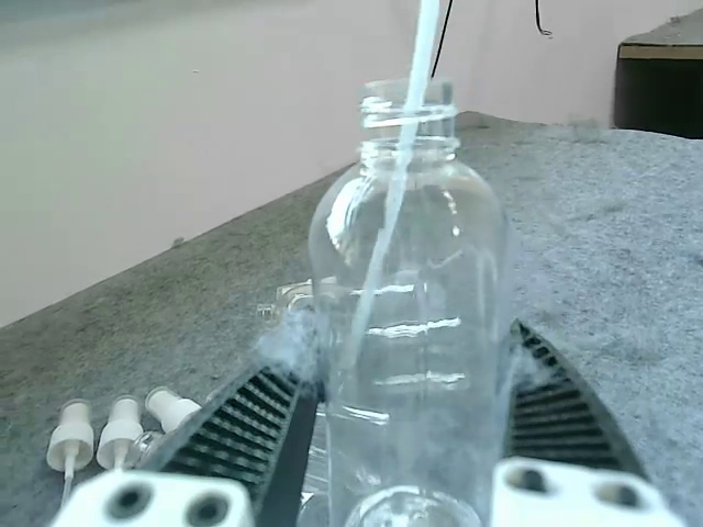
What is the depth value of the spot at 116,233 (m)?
Its depth is about 0.464 metres.
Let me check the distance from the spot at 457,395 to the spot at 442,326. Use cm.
Approximately 1.6 centimetres.
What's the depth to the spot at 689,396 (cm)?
About 25.5 centimetres.
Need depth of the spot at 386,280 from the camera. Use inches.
Approximately 4.3 inches.
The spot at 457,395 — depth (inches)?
Roughly 4.4 inches.
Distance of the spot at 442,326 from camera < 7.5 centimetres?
No.
